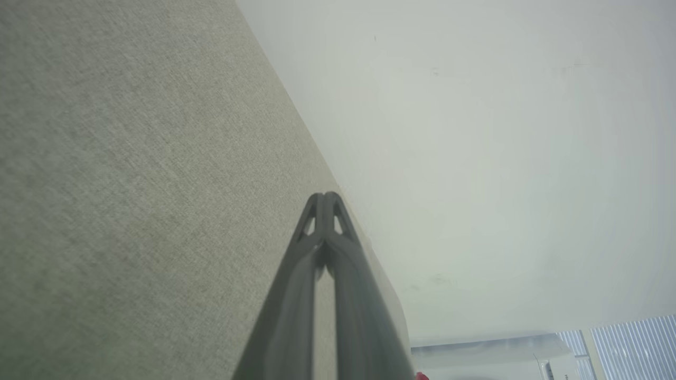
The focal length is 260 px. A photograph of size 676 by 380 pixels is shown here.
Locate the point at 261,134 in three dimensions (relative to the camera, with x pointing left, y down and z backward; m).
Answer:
(0.080, -0.049, -0.267)

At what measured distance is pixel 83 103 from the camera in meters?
0.131

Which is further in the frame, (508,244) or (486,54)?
(508,244)

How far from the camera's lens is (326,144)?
67.3 cm

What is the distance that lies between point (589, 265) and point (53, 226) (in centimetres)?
117.0

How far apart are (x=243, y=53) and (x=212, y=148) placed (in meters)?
0.142

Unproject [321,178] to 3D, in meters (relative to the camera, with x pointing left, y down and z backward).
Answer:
(0.025, -0.007, -0.373)

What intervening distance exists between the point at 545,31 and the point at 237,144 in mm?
592

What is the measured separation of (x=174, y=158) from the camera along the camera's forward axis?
0.561ft

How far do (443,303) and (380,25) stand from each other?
988 mm

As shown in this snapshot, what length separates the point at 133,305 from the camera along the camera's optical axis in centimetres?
13.1

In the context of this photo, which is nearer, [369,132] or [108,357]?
[108,357]

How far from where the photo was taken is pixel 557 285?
0.860 meters

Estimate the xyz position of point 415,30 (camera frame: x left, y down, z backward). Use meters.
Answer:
(-0.151, -0.299, -0.503)

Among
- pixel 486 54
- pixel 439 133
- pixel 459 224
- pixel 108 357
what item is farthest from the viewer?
pixel 459 224

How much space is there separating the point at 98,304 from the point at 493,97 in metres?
0.671

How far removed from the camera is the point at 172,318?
147 mm

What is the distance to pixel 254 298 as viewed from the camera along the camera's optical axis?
0.661 feet

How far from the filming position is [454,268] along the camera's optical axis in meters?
0.883

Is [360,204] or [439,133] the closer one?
[439,133]

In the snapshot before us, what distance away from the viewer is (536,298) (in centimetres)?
91.5

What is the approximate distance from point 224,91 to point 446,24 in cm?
45.9

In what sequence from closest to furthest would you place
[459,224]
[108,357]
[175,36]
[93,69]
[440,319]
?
[108,357] → [93,69] → [175,36] → [459,224] → [440,319]
